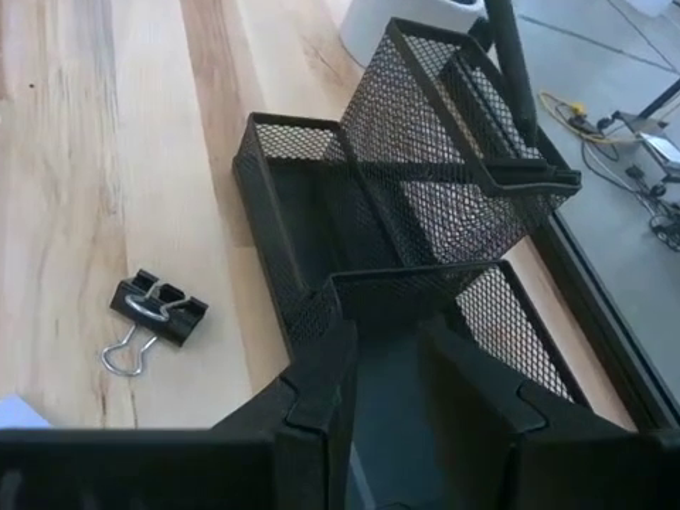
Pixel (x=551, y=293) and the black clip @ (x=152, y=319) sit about 10.0 inches from each other.
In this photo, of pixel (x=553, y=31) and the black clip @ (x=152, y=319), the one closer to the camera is the black clip @ (x=152, y=319).
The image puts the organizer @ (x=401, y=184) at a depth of 8.4 inches.
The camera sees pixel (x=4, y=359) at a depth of 6.3 inches.
